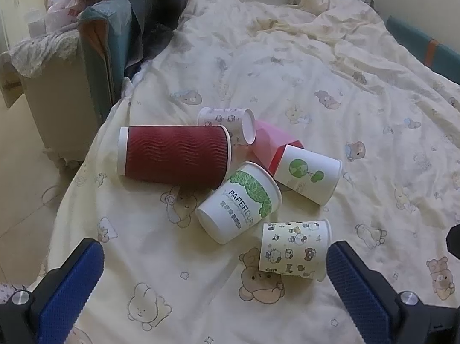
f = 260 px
Query: Trimming the picture from its right side, which would disappear sooner: the green-print cup @ 310,173 or the red ribbed cup @ 175,156?
Result: the green-print cup
Query: If you subtract the horizontal image position of the green-print cup @ 310,173 from that of the red ribbed cup @ 175,156, measured from the left edge, is the result positive?
Result: no
